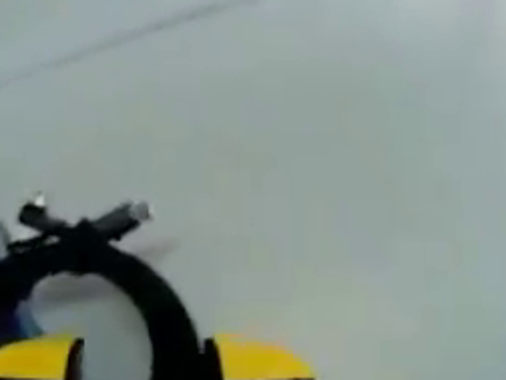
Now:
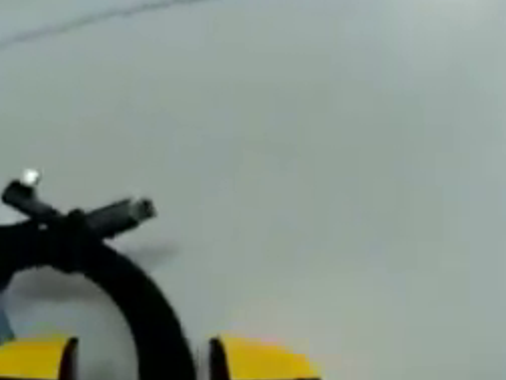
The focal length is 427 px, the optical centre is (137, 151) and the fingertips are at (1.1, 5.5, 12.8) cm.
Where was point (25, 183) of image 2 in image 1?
[37, 204]
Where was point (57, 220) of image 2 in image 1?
[67, 231]
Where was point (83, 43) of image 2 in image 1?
[74, 75]
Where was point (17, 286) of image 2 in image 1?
[41, 292]
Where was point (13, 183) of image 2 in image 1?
[26, 206]
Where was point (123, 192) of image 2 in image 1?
[124, 198]
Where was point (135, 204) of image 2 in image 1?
[135, 207]
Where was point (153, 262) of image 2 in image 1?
[159, 258]
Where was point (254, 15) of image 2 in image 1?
[235, 27]
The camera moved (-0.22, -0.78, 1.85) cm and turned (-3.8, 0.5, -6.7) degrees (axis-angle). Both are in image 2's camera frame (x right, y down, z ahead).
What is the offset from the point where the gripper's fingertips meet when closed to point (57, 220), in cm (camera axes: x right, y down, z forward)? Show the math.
In image 1: (67, 231)
Lens distortion: small
With the camera's turn undone = (67, 231) rotated by (3.8, -0.5, 6.7) degrees = (57, 193)
Parallax in y = 193 - 220 = -27 px
Pixels from centre = 193 - 151 = 42 px
Depth = (focal length * move down - pixels from centre * move ahead) / parallax = (427 * (-0.78) - 42 * 1.85) / (-27) = (-333.06 - 77.7) / (-27) = -410.76 / (-27) = 15.2 cm
Right of the camera = (x - centre x) * depth / focal length = (57 - 137) * 15.2 / 427 = -2.8 cm
Down from the camera = (y - centre y) * depth / focal length = (220 - 151) * 15.2 / 427 = 2.5 cm
Offset = (right, down, depth) - fingertips = (-2.8, 2.5, 15.2) - (1.1, 5.5, 12.8) = (-3.9, -3.0, 2.4) cm
Between the fingers? no
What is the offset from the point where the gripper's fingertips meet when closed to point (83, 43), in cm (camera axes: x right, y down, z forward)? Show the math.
In image 1: (74, 75)
Lens distortion: small
With the camera's turn undone = (74, 75) rotated by (3.8, -0.5, 6.7) degrees = (80, 38)
Parallax in y = 38 - 43 = -5 px, too small to triangulate
Depth ≈ 26.9 cm
Right of the camera ≈ -3.5 cm
Down from the camera ≈ -7.0 cm
Offset = (right, down, depth) - fingertips = (-3.5, -7.0, 26.9) - (1.1, 5.5, 12.8) = (-4.6, -12.5, 14.1) cm
Between the fingers? no
